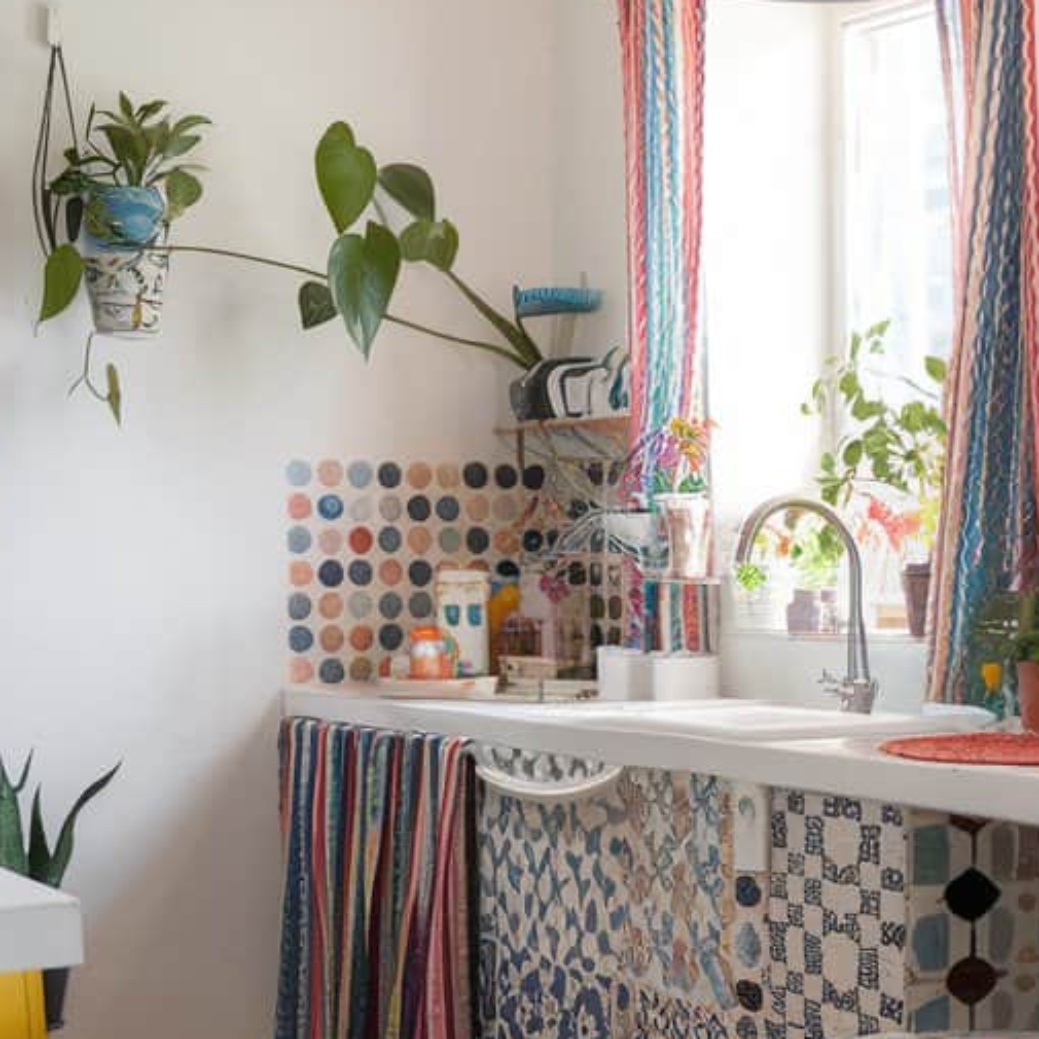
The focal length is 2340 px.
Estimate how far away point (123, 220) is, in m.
4.74
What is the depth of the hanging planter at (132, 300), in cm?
483.2
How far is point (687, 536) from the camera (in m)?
4.79
